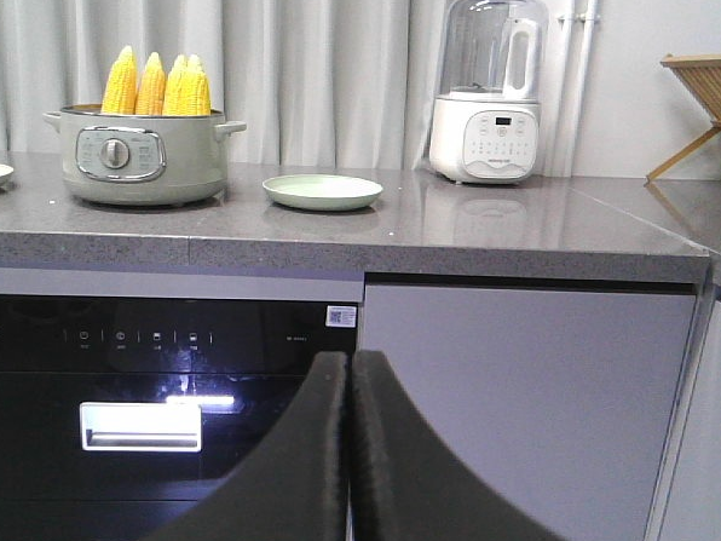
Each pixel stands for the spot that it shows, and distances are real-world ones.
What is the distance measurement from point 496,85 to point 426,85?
0.549ft

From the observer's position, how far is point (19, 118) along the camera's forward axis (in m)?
1.301

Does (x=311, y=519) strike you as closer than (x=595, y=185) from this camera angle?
Yes

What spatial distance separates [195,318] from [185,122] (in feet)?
0.912

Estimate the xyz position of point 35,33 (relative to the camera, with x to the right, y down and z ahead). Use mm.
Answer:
(-677, -495, 1241)

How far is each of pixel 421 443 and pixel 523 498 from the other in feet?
3.054

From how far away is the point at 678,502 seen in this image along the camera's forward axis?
906 mm

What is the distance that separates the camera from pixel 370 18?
128.6cm

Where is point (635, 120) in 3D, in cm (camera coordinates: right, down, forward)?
(63.0, -34.5, 138.8)

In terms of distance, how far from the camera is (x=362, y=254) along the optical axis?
777 millimetres

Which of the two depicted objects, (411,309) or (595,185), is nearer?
(411,309)

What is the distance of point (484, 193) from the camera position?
1139 millimetres

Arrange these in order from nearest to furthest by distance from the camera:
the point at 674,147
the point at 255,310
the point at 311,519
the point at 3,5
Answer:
the point at 311,519 < the point at 255,310 < the point at 3,5 < the point at 674,147

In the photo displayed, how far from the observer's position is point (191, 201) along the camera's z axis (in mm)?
932

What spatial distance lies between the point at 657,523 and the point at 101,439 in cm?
83.2

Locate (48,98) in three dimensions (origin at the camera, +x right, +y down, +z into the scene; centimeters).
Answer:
(-67.3, -37.2, 129.2)

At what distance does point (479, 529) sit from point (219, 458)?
873 mm

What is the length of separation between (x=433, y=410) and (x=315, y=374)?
0.793 m

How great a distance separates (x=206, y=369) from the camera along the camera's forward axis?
32.64 inches

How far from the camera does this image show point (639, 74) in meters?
1.353

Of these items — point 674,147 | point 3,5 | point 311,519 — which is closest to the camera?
point 311,519

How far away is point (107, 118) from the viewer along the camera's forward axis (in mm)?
809
